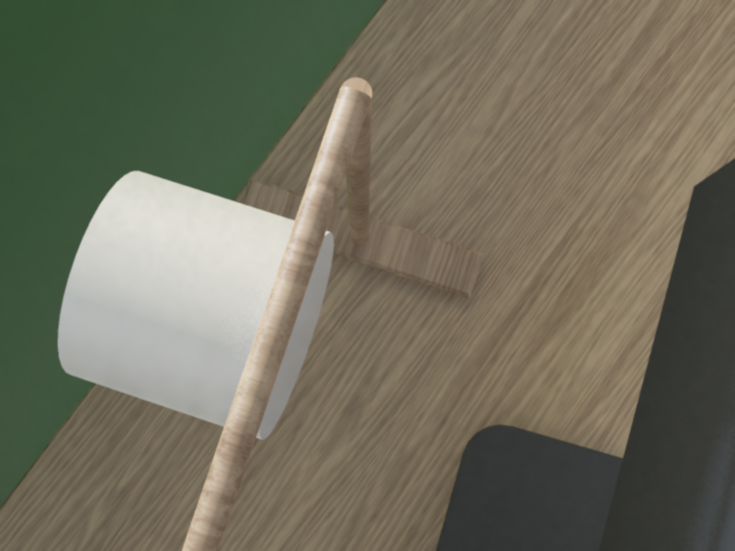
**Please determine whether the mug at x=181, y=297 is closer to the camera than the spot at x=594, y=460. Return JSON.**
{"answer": true}

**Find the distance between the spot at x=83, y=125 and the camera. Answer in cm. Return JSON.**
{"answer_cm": 92.1}

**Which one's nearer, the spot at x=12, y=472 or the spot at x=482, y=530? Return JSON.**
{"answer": "spot at x=482, y=530"}

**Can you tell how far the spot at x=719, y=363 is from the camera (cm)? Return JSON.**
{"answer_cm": 54.0}

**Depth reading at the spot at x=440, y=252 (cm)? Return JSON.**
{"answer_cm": 77.0}

